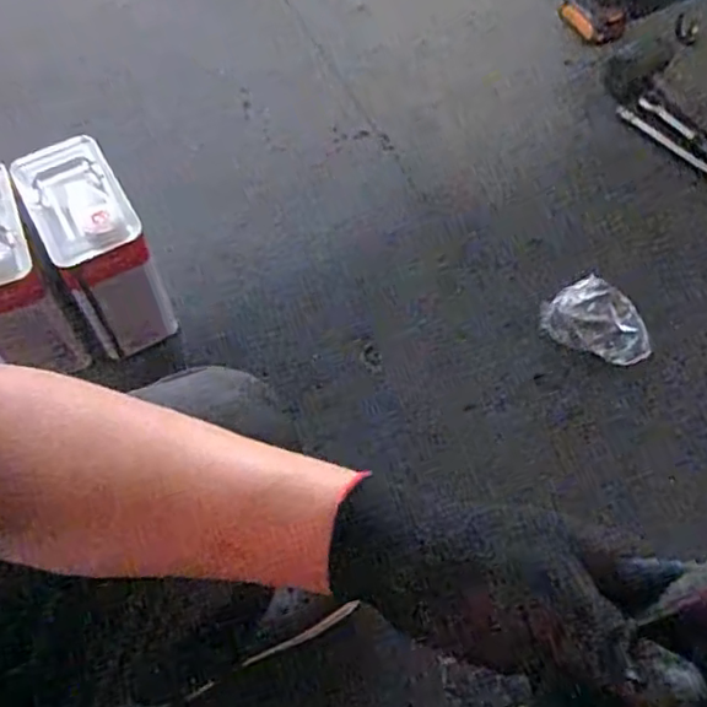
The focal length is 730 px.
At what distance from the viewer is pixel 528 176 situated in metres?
1.247

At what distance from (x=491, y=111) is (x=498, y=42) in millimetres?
163

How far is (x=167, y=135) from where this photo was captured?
142.0cm

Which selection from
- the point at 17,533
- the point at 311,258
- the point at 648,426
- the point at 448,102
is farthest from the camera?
the point at 448,102

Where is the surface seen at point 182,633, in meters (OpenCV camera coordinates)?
(-0.094, 0.154, 0.404)

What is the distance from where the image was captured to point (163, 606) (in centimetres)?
40.1

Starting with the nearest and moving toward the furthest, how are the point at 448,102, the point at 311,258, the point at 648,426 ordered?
the point at 648,426 < the point at 311,258 < the point at 448,102

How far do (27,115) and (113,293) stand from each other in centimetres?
78.8

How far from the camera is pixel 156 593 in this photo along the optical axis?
400mm

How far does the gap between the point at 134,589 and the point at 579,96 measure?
120.6 cm

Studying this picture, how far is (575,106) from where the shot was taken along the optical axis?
130.9 centimetres

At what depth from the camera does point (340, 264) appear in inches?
47.51

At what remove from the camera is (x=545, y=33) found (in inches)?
54.31

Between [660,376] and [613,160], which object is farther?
[613,160]

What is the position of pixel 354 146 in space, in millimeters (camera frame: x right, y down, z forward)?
(1, -351, 1246)

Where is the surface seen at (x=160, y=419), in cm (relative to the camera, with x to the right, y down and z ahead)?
(-9.4, 3.2, 35.8)

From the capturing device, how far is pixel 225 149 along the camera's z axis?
139.1 centimetres

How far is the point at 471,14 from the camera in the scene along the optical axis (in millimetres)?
1419

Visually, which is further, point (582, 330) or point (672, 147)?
point (672, 147)

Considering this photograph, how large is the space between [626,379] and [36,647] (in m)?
0.847

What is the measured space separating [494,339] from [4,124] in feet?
3.588

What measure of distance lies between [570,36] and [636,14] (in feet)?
0.391
